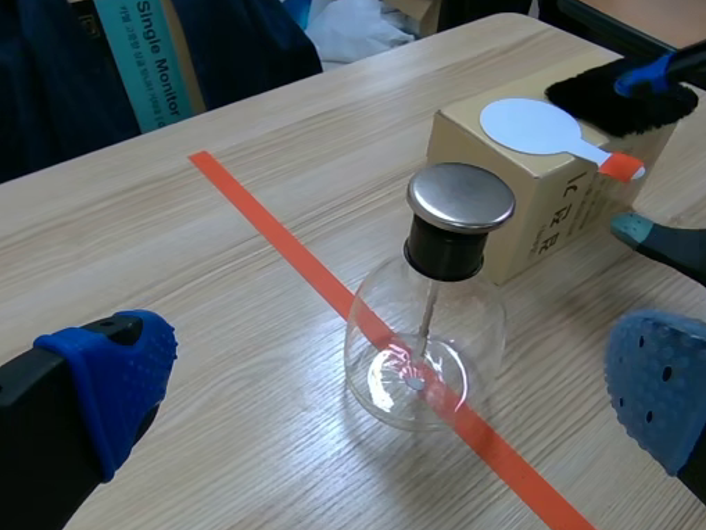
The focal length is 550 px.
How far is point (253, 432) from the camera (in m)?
0.336
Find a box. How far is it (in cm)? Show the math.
Location: (124, 9)
Endpoints: (107, 58), (176, 18)
Size in the image = √((176 − 107)² + (58 − 18)²) = 80 px
Real size ≈ 8.2 cm
Distance = focal length × real size ÷ size in the image = 550 × 8.2 ÷ 80 = 56.4 cm
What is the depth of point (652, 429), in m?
0.096
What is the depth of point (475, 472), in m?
0.324
